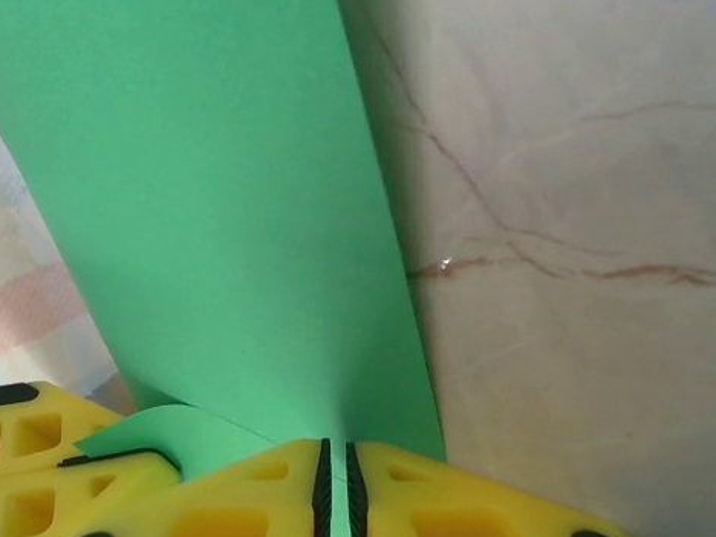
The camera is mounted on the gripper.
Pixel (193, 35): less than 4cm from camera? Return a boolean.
False
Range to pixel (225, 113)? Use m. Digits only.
0.075
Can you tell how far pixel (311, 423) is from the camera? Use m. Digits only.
0.099
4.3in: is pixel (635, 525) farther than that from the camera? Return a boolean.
False
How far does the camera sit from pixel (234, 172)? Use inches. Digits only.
3.2
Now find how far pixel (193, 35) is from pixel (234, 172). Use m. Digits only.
0.018
